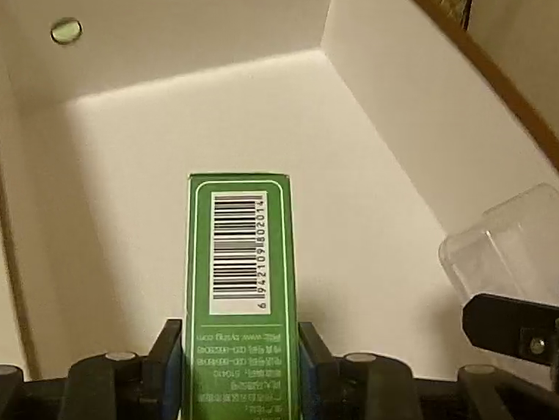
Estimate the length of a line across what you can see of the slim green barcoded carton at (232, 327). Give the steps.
True size ~ 2.8 cm
Opposite edges: (186, 329), (296, 326)
Size in pixels = sqrt((296 - 186)**2 + (329 - 326)**2) = 110 px
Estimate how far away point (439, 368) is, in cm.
28.5
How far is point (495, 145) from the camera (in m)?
0.275
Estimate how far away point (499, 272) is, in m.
0.175
